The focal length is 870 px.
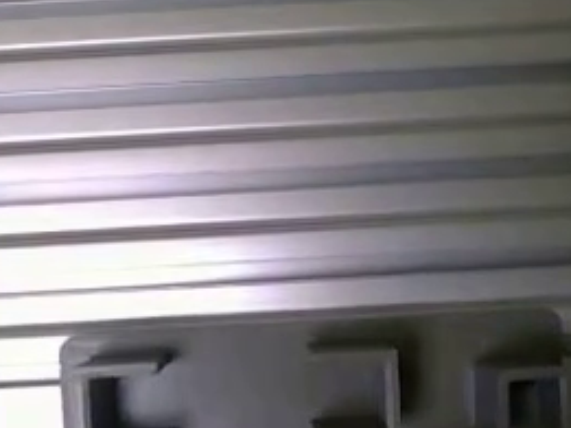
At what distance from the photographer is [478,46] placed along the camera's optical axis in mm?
383

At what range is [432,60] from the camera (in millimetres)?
382

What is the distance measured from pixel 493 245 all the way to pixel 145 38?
0.175 m

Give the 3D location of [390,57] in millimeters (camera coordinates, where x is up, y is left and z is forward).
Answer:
(66, -45, 382)

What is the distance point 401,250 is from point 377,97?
0.218 ft

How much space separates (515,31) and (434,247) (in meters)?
0.099

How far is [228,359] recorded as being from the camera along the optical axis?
1.205 ft

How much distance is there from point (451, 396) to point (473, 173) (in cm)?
9.7

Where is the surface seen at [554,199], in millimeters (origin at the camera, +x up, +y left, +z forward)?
(5, -116, 382)

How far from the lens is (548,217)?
0.381 m

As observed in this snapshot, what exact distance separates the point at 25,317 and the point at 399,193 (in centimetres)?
17.1

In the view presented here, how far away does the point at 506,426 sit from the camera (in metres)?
0.333

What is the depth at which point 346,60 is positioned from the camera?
381 mm

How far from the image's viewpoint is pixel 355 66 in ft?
1.251

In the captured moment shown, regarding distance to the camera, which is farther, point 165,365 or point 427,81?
point 427,81

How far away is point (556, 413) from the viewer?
0.340 metres

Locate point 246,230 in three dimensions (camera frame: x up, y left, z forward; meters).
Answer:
(-0.008, 0.017, 0.376)

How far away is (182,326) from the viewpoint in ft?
1.209

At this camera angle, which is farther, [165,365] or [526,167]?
[526,167]

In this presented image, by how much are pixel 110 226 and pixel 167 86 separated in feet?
0.213
